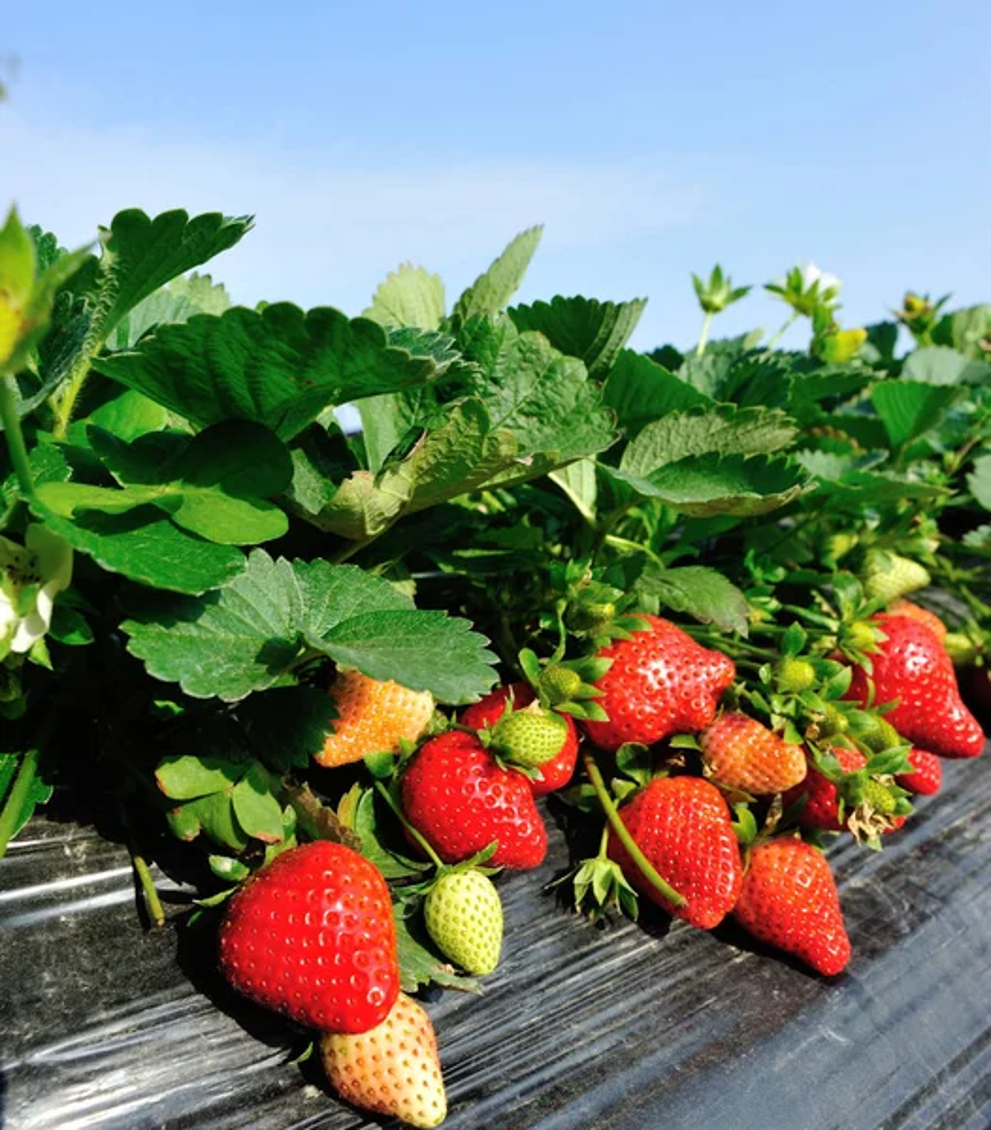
Query: The unripe green strawberry at [390, 1066] is it farther from camera than the strawberry stem at [628, 837]? Reply YES or NO.
Result: NO
Query: dist the unripe green strawberry at [390, 1066] to pixel [811, 940] in inches? Just the number.
Result: 5.4
Query: How long would a straight line from the strawberry leaf at [304, 629] to the ripe red strawberry at [315, 938] be in inches? Just the number.
Result: 2.7
Query: Depth reading at the strawberry leaf at [304, 629] in inches? Just the number.
Result: 14.4
Query: Can you see whether pixel [562, 833] or the ripe red strawberry at [315, 938] is farther from the camera?
Result: pixel [562, 833]
Query: camera to pixel [811, 940] distance pls
Give it in inches. Just the number.
Result: 17.3
Query: How much distance separates the camera from pixel [878, 808] in inches? Just the number.
Result: 17.5
Query: Range to pixel [705, 594] in inches? Just the number.
Result: 17.9
